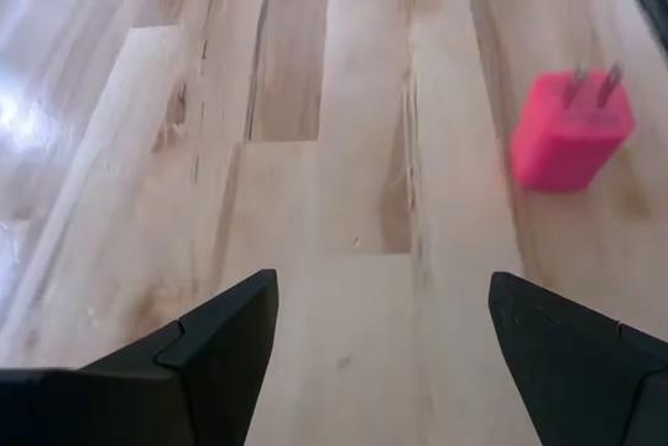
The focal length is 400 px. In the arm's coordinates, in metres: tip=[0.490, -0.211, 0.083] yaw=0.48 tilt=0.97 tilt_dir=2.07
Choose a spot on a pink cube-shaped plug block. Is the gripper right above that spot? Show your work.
Pink cube-shaped plug block: pixel (568, 124)
Going straight down, the gripper lands at: (378, 357)
Gap right in the picture ≈ 0.072 m
Gap up in the picture ≈ 0.069 m
Picture right, in the arm's axes = (cos(yaw), sin(yaw)) = (cos(0.48), sin(0.48)) = (0.887, 0.462)
Picture up, in the arm's axes = (-sin(yaw), cos(yaw)) = (-0.462, 0.887)
Move = gap right · picture right + gap up · picture up = 0.072 · (0.887, 0.462) + 0.069 · (-0.462, 0.887) = (0.032, 0.094) m
Goal = tip + move = (0.490, -0.211) + (0.032, 0.094) = (0.522, -0.117) m
Length of the move = √(0.032² + 0.094²) = 0.099 m
Lined up (within 0.02 m)? 0.099 ≥ 0.02, so no
